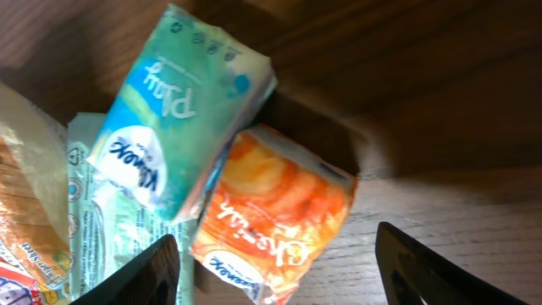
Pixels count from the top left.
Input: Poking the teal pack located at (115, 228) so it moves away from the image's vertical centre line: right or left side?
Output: Right
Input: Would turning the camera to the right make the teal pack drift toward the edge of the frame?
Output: Yes
